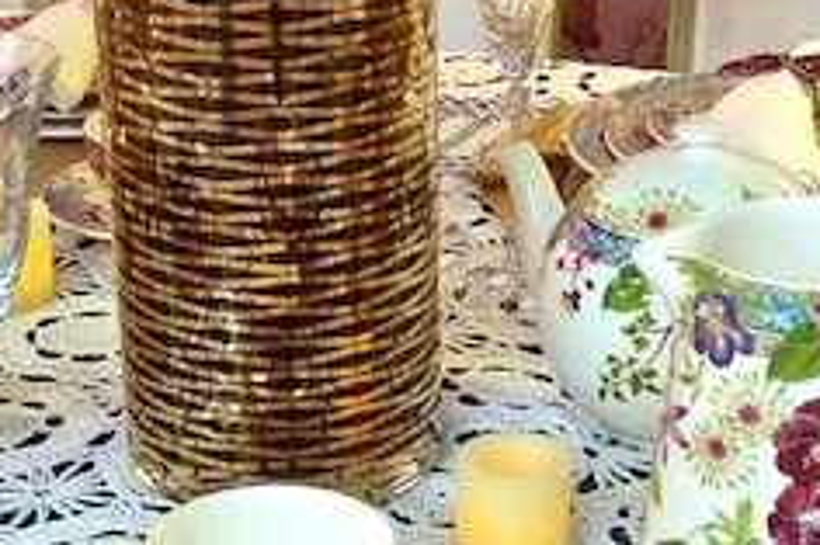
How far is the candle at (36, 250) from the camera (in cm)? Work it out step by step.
Edges: (42, 198), (20, 313)
Physical size ≈ 6.7 cm
Apparent size = sqrt((42 - 20)^2 + (313 - 198)^2) = 117 px
Focal length ≈ 2010 px
Depth = focal length * physical size / apparent size = 2010 * 6.7 / 117 = 115.1 cm
